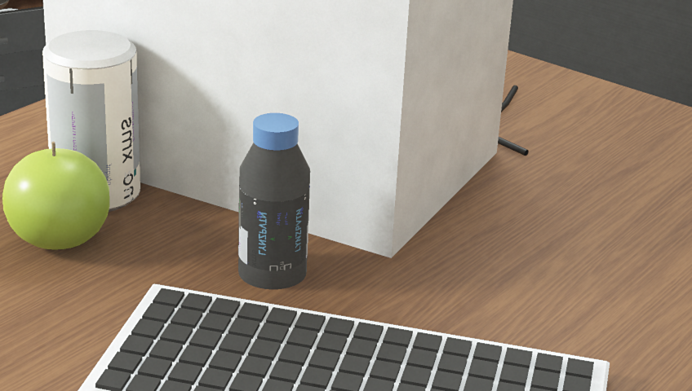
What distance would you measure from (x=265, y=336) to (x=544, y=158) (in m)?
0.37

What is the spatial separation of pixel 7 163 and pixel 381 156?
32.0 cm

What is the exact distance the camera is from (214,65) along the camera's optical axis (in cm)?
99.0

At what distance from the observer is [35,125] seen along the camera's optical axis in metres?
1.15

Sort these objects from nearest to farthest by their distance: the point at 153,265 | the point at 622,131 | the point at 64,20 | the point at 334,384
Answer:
the point at 334,384, the point at 153,265, the point at 64,20, the point at 622,131

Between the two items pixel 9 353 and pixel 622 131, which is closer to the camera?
pixel 9 353

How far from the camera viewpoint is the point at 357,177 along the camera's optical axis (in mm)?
971

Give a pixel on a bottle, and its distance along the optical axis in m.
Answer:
(273, 205), 0.910 m

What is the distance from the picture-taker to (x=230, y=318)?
878 mm

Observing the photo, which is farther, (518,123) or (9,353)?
(518,123)

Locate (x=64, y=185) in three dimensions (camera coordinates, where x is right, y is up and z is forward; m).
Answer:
(-0.191, 0.007, 0.937)

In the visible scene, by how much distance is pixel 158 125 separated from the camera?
1037 millimetres

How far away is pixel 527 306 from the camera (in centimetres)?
93.7

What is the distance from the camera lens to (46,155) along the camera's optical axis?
0.95m

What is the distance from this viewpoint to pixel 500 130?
46.54 inches

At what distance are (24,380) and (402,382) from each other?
0.23 meters

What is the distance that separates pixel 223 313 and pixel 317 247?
0.431 ft

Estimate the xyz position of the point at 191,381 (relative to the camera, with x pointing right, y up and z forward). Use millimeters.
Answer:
(-91, -110, 816)
